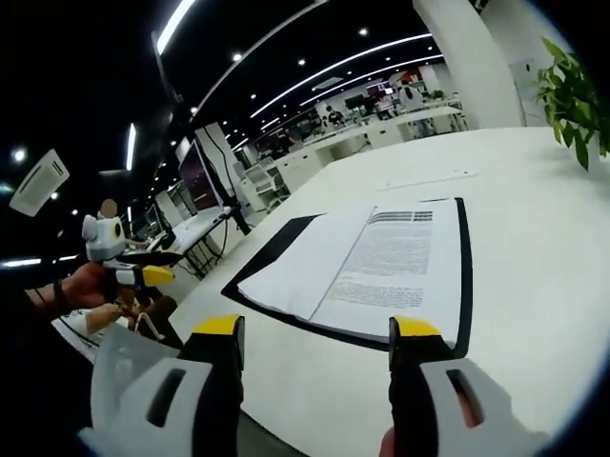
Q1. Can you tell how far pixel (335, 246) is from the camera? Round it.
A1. Looks like 15 in.

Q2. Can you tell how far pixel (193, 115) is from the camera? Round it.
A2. Looks like 122 in.

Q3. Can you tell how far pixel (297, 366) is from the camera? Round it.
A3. Looks like 8 in.

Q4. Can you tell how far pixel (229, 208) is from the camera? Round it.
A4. Looks like 23 in.

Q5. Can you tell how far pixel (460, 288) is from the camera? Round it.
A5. Looks like 7 in.

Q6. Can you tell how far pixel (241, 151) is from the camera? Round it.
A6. Looks like 194 in.

